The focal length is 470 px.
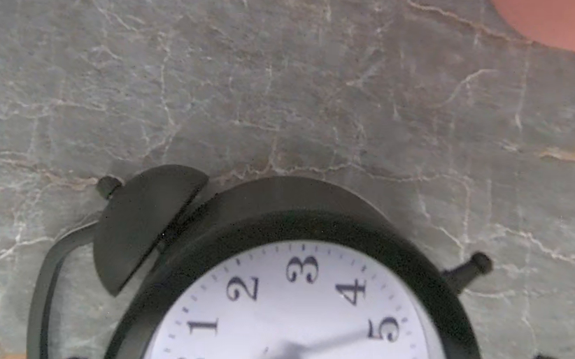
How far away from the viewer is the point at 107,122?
0.449 ft

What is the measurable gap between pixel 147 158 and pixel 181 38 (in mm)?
34

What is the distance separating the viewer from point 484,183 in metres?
0.147

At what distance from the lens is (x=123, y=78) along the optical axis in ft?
0.444

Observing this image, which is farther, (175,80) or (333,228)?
(175,80)

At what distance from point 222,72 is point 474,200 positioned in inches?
3.40

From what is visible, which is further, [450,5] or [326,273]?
[450,5]

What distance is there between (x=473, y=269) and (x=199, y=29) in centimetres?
10.6

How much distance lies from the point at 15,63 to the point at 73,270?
0.188ft

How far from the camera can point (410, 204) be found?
146mm

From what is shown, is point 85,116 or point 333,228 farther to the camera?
point 85,116

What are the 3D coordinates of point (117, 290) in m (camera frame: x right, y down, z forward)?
(-0.041, 0.024, 0.122)

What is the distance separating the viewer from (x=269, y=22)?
13.6 centimetres

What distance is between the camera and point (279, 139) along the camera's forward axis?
14.1cm

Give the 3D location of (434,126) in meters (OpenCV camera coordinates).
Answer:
(0.046, -0.016, 0.143)

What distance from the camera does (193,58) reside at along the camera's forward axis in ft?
0.446

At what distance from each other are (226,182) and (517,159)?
0.300 ft

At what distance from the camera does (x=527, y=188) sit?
0.148m

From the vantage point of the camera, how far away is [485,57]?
0.464 ft

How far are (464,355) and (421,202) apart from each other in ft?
0.154

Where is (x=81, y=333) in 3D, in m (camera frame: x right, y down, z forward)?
(-0.058, 0.040, 0.144)
